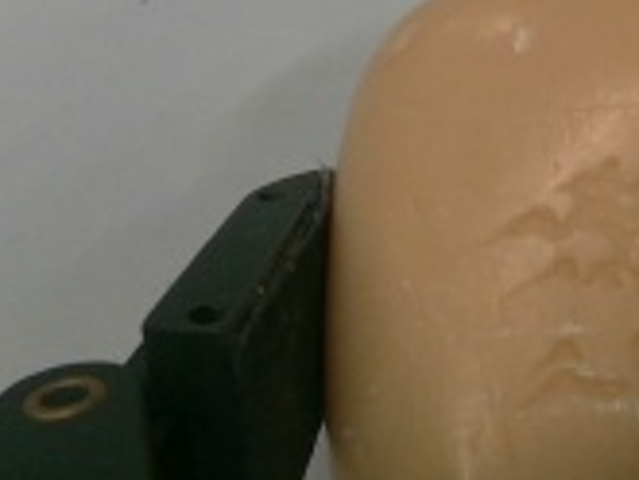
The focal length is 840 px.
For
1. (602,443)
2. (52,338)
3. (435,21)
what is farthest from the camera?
(52,338)

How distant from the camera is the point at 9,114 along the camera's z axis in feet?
0.497

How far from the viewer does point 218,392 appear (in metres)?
0.072

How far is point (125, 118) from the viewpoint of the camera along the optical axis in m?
0.148

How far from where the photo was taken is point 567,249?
7.7 cm

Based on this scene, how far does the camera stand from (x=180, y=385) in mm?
73

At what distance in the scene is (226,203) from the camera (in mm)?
140

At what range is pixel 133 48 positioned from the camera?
15.2 centimetres

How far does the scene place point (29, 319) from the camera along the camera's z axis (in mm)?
139

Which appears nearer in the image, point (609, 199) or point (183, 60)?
point (609, 199)

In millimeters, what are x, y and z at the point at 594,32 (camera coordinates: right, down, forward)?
(29, -22, 85)

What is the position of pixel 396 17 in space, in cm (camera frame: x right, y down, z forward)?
(1.4, -3.9, 14.7)

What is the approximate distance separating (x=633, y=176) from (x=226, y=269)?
0.040m

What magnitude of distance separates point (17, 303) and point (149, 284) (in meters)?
0.020

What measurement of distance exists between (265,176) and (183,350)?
0.072 meters

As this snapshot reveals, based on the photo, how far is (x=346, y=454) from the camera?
8.4cm

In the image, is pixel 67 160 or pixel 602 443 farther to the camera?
pixel 67 160

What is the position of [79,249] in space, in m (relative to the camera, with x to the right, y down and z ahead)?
(-0.036, 0.001, 0.142)

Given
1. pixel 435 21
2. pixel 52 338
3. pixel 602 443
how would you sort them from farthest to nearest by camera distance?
pixel 52 338
pixel 435 21
pixel 602 443

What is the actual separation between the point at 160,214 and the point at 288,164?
0.021 m
